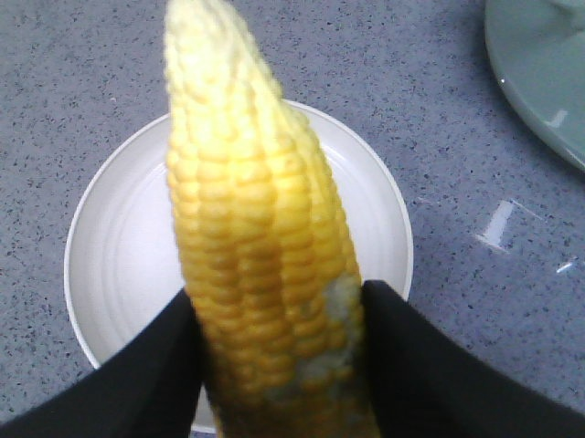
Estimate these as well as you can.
closer to camera: the white plate @ 120,237 or the spot at 382,349? Answer: The spot at 382,349.
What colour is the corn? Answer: The corn is yellow.
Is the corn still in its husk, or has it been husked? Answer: Husked, with kernels exposed
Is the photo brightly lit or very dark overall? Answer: Brightly lit
